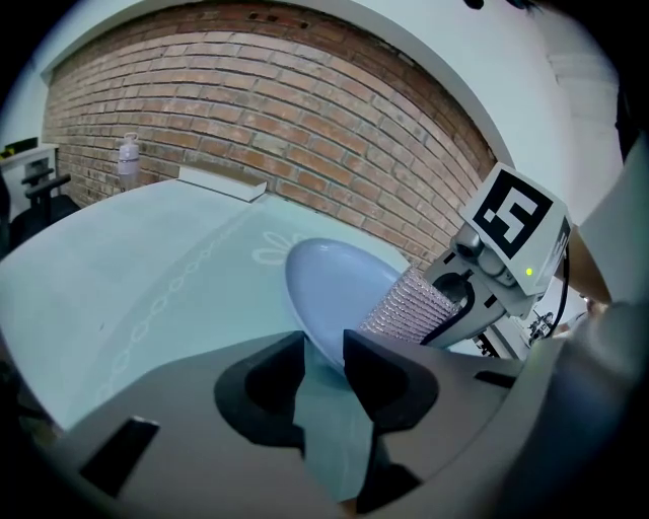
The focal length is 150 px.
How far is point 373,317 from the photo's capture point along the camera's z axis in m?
0.133

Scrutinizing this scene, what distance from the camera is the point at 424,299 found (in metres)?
0.124

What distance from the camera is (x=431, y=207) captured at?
616mm

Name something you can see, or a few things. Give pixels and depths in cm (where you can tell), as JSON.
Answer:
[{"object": "brick wall", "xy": [305, 112]}, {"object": "flat white box", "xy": [221, 183], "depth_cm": 31.7}, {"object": "white bottle", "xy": [127, 156]}]

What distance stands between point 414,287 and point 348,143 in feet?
1.744

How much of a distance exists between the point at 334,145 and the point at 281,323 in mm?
547

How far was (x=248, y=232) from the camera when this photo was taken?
0.799 feet

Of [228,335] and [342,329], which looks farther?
[342,329]

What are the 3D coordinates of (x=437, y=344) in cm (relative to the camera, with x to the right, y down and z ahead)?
(12.0, 9.3, 12.9)

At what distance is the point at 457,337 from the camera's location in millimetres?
115

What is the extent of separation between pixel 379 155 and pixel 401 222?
301mm

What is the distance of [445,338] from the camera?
0.406ft

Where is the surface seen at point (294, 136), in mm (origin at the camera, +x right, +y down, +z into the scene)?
(-100, -395, 418)

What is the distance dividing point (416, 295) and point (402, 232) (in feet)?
2.060

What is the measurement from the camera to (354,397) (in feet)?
0.329

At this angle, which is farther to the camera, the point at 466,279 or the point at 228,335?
the point at 466,279

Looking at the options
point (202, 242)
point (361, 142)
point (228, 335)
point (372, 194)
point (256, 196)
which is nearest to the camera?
point (228, 335)

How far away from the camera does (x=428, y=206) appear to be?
2.007 feet
